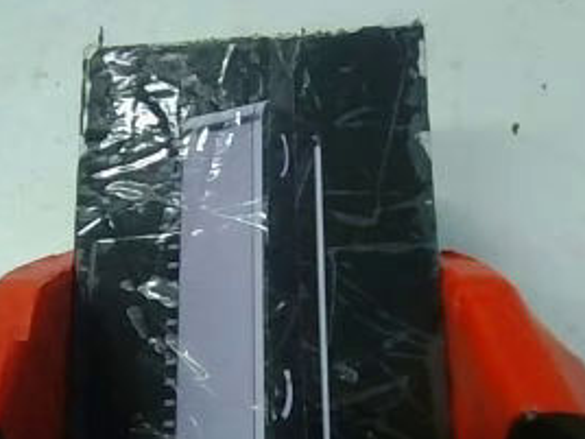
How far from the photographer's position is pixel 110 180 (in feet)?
0.361

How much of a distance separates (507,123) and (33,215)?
9.8 cm

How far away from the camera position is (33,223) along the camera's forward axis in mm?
134

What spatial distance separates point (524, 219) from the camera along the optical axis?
0.128 m

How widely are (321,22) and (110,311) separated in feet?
0.287

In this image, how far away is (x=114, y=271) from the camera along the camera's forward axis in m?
0.104

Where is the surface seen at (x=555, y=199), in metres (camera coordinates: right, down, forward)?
(0.049, -0.003, 0.130)

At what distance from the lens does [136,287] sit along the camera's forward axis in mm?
102

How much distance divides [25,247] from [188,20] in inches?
2.60

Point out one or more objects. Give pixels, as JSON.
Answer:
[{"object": "lid", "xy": [252, 219]}]

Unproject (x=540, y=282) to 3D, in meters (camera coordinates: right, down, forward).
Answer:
(0.044, 0.012, 0.121)

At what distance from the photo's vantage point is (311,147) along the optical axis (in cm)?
10.9

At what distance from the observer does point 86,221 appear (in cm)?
10.8

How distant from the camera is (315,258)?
0.333 feet
